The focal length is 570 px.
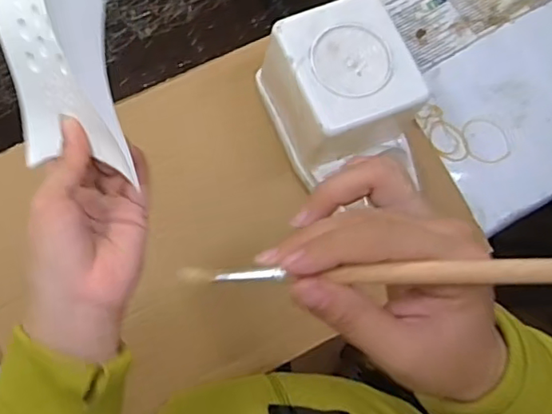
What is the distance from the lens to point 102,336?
0.307 meters

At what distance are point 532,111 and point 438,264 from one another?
0.448 m

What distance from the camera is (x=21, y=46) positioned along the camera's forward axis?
0.963ft

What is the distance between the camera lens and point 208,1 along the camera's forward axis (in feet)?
2.027

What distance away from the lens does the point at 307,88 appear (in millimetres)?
465

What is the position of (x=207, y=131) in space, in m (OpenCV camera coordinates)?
(-0.071, -0.077, 0.577)

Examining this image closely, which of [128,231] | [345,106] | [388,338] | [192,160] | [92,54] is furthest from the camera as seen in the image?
[192,160]

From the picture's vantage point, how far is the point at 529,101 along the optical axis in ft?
2.042

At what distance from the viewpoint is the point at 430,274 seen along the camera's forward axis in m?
0.233

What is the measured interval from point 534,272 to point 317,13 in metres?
0.322

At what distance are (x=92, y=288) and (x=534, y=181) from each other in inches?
18.17

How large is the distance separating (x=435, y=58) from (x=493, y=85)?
6.4cm

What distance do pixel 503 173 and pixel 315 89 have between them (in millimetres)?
234

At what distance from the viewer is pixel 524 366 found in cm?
28.8

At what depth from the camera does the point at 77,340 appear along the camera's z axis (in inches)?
11.69

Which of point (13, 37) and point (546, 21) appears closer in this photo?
point (13, 37)

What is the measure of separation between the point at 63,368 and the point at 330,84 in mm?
302

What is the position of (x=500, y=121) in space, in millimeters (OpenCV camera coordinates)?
(219, -87, 611)

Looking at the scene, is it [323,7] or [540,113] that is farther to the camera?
[540,113]

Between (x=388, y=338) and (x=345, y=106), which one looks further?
(x=345, y=106)

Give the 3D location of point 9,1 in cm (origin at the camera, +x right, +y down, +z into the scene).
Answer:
(-14.1, -10.9, 28.1)

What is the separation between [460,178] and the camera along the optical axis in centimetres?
59.1

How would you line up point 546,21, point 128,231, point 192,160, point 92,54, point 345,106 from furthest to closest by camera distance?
point 546,21 > point 192,160 > point 345,106 > point 128,231 > point 92,54
